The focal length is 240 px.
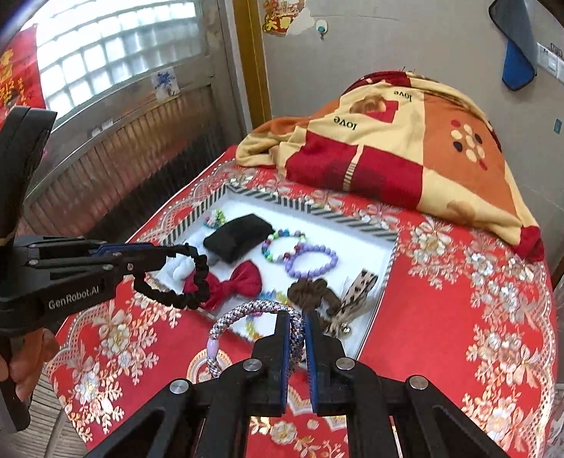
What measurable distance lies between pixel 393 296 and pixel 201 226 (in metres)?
0.340

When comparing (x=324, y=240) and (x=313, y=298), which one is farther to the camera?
(x=324, y=240)

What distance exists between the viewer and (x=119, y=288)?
0.338 metres

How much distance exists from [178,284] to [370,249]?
292mm

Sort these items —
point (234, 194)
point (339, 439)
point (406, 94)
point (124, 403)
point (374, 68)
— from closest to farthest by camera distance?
point (339, 439) → point (124, 403) → point (234, 194) → point (406, 94) → point (374, 68)

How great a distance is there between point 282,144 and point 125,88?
40.8 centimetres

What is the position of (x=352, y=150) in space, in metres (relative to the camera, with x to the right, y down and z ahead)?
(0.145, -0.170, 0.465)

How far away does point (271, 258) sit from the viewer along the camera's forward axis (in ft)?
1.124

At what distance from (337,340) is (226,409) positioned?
2.22 inches

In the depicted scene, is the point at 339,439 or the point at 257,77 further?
the point at 257,77

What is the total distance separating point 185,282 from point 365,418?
304 millimetres

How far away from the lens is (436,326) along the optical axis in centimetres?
24.3

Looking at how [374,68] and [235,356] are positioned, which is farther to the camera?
[374,68]

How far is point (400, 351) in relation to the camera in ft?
0.754

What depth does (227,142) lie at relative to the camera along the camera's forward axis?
30.71 inches

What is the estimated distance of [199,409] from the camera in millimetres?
57

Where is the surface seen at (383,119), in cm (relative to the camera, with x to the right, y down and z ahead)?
(22.5, -25.8, 46.6)

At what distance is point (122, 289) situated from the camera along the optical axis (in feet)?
1.103

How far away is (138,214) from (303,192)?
43.5 centimetres

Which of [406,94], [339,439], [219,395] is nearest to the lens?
[219,395]

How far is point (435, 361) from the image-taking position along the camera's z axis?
8.26 inches

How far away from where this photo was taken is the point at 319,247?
34.8cm

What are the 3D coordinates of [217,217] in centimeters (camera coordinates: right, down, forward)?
(-11.1, -2.1, 39.8)
